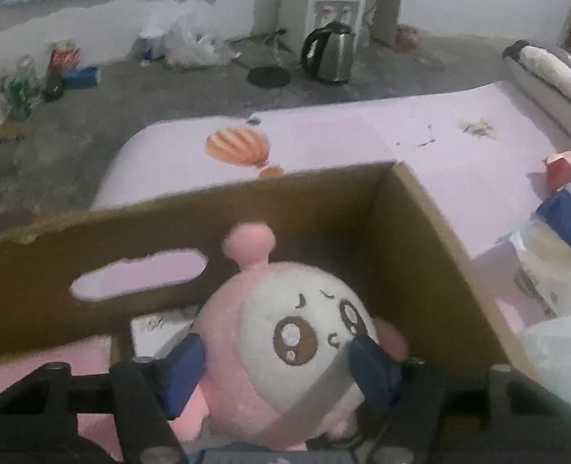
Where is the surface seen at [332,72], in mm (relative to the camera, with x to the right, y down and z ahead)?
(169, -579, 1343)

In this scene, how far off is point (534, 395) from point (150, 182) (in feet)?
1.097

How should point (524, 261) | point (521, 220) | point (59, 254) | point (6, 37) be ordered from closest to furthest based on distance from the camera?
point (59, 254), point (524, 261), point (521, 220), point (6, 37)

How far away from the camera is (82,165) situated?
1.019m

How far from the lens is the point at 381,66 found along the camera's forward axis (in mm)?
1521

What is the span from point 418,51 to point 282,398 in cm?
192.8

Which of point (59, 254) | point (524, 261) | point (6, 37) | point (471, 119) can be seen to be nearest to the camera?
point (59, 254)

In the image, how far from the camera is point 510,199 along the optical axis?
369mm

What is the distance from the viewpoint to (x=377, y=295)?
219 mm

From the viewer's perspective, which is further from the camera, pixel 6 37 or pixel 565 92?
pixel 6 37

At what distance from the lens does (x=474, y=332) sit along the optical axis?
0.488 feet

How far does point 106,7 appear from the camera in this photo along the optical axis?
3.985ft

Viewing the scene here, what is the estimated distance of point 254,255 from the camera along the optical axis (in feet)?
0.660

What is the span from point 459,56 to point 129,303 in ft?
6.726

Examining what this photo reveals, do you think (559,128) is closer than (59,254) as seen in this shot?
No

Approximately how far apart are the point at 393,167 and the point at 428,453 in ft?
0.516

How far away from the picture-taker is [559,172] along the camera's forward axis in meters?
0.359

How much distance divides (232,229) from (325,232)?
0.178 ft

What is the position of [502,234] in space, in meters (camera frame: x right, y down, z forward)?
(0.207, 0.000, 0.336)

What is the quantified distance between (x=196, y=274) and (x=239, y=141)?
196 millimetres

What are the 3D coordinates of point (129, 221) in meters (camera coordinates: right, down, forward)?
(-0.073, -0.005, 0.175)

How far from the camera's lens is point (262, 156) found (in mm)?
369

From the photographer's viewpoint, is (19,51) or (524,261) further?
(19,51)
